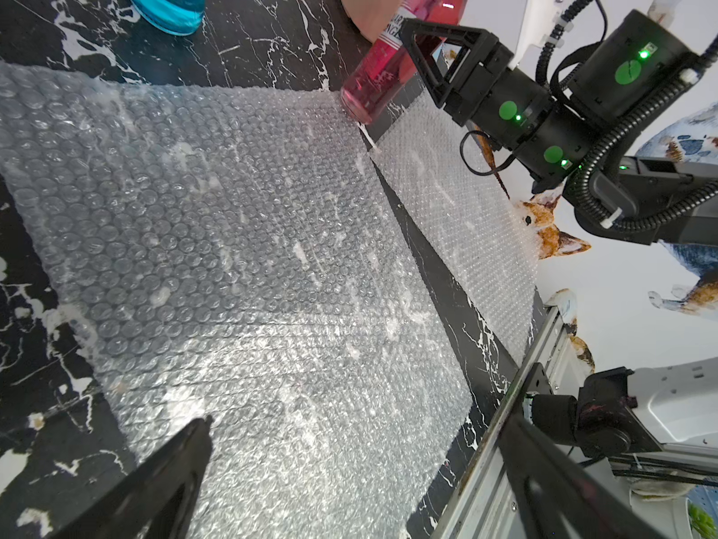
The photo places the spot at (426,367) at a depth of 35 cm.
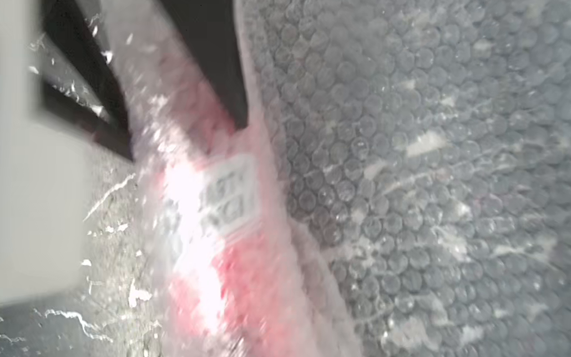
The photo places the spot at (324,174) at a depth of 21 cm.
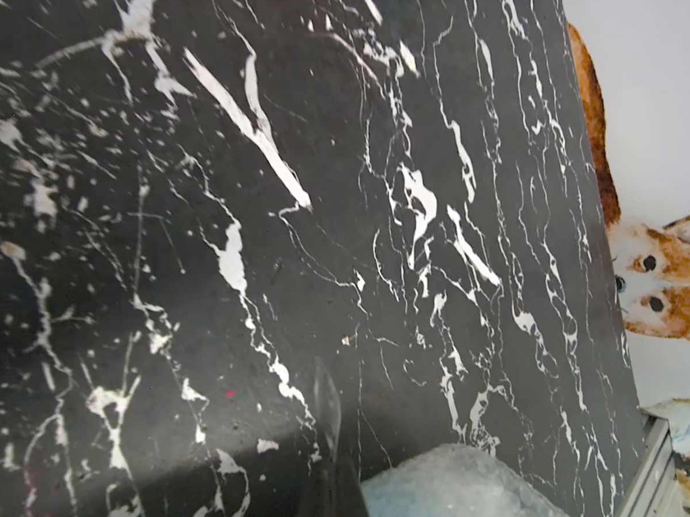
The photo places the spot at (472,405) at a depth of 26 cm.
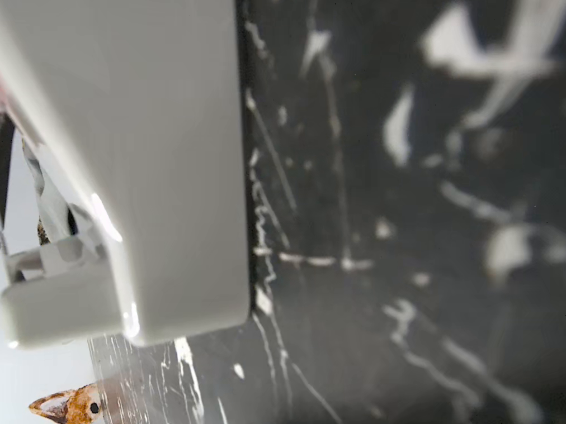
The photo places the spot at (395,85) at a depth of 4 cm.
